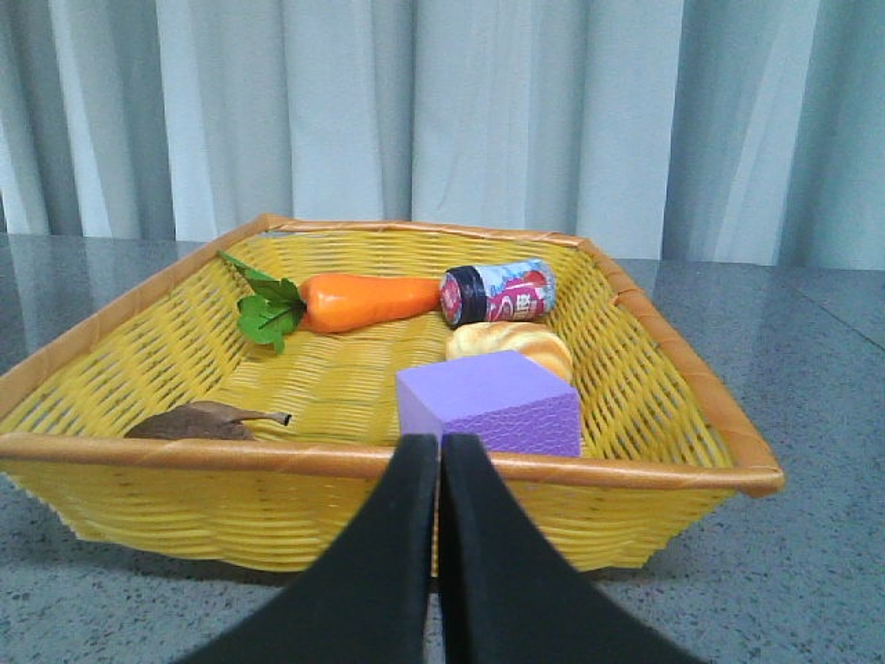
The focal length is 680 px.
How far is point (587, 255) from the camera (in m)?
0.54
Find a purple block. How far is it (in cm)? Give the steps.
Position in the image: (487, 401)
Opposite edges: (399, 396), (578, 406)
Apparent size = √((578 - 399)² + (406 - 396)²) = 179 px
Real size ≈ 7.5 cm
Depth = focal length · real size / apparent size = 680 · 7.5 / 179 = 28.5 cm
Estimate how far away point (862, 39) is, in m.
0.67
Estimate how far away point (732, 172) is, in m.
0.70
